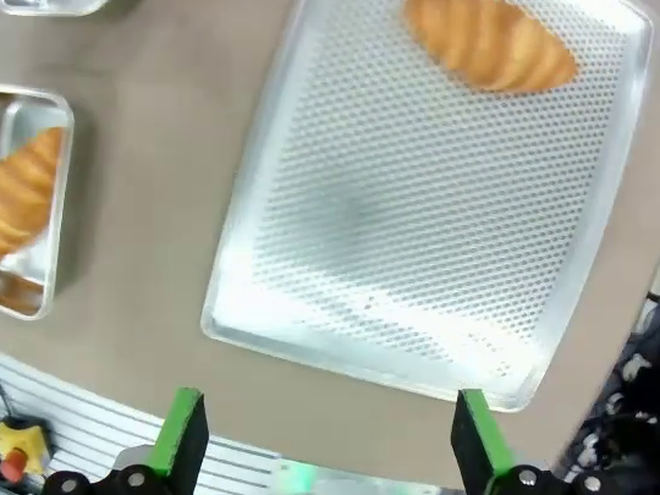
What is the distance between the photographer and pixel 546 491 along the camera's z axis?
0.084m

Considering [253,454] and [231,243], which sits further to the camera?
[253,454]

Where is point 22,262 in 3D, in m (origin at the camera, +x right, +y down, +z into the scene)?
(-0.288, 0.010, 0.346)

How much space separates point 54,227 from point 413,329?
306 mm

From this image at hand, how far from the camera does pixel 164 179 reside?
1.128 ft

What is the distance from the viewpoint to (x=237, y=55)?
0.322 m

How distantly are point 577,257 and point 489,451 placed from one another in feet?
1.052

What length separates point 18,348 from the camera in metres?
0.380

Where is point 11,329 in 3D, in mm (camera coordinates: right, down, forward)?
(-334, 80, 374)

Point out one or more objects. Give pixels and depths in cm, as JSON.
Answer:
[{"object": "golden croissant", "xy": [489, 40], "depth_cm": 27.8}, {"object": "perforated metal tray", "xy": [417, 227], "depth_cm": 35.4}]

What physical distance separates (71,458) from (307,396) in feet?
1.579

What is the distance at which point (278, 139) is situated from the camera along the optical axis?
1.109 feet

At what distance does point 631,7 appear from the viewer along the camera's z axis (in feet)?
1.018

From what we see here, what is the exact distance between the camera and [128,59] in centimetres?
32.0

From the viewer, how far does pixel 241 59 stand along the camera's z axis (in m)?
0.323

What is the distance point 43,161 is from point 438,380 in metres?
0.393

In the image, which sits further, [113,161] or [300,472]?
[300,472]
